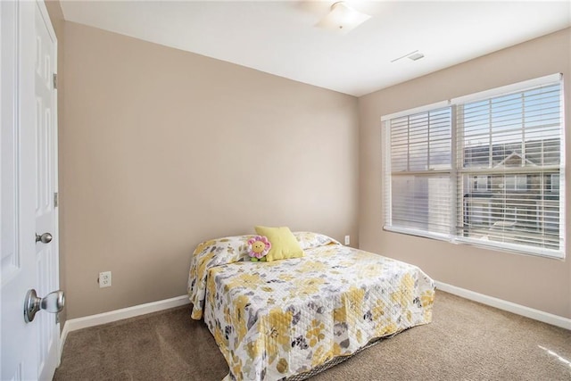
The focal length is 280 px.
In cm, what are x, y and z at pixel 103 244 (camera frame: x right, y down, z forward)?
(-154, 46, 240)

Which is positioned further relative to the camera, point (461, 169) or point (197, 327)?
point (461, 169)

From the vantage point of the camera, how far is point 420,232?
11.3 ft

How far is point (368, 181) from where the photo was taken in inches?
157

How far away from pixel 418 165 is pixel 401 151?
1.03 ft

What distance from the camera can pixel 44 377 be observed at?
1.54 m

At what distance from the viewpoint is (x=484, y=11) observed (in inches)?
82.9

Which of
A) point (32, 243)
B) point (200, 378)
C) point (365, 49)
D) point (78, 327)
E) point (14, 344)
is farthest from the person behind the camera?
point (365, 49)

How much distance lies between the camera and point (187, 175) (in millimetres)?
2762

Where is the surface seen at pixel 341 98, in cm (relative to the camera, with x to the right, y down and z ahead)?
(77, -127, 390)

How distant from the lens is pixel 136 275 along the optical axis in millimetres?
2539

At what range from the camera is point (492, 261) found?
2.78 metres

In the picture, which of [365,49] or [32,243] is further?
[365,49]

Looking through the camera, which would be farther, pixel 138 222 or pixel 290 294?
pixel 138 222

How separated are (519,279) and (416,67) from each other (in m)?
2.34

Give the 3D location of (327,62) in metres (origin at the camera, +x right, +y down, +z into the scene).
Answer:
(0.45, -1.36, 2.98)

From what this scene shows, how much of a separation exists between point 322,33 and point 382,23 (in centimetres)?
49

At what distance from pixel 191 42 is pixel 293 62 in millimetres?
1037

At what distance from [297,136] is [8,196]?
122 inches

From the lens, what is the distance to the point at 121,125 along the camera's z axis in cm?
246

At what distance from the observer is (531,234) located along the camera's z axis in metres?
2.56

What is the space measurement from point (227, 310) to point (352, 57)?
2.60 metres

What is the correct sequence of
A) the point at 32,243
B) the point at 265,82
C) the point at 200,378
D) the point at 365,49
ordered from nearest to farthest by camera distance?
the point at 32,243 < the point at 200,378 < the point at 365,49 < the point at 265,82
